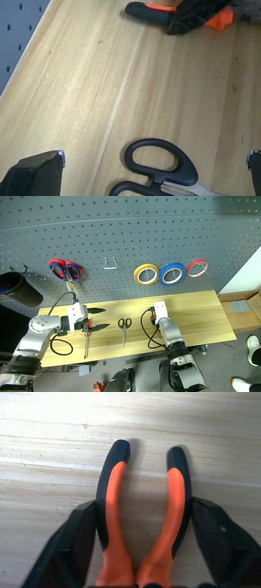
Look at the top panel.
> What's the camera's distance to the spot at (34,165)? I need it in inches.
The depth is 3.3 in.
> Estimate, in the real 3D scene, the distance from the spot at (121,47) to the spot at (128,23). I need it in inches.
Just about 1.1 in.
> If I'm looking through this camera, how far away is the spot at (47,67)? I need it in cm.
Approximately 31.4 cm.
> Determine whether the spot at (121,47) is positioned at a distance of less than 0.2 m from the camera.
Nope.
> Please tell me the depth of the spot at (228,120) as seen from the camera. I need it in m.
Approximately 0.274 m.
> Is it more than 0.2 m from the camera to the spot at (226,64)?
Yep.
